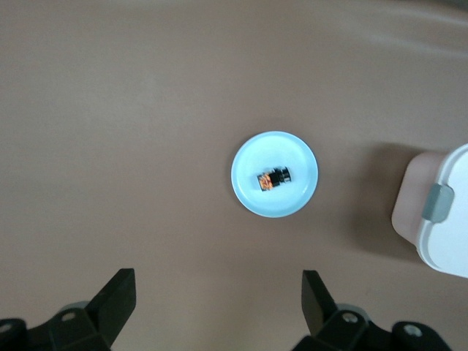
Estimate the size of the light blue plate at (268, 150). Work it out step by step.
Real size ~ 18.7 cm
Opposite edges: (231, 174), (317, 174)
Apparent size = 317 - 231 = 86 px
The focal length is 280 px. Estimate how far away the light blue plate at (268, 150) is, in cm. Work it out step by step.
Distance = focal length * real size / apparent size = 280 * 18.7 / 86 = 60.9 cm
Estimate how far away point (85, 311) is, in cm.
11.4
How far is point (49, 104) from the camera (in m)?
0.598
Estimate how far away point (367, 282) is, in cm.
67.1
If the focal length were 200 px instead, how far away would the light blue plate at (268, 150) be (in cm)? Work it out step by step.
Distance = focal length * real size / apparent size = 200 * 18.7 / 86 = 43.5 cm
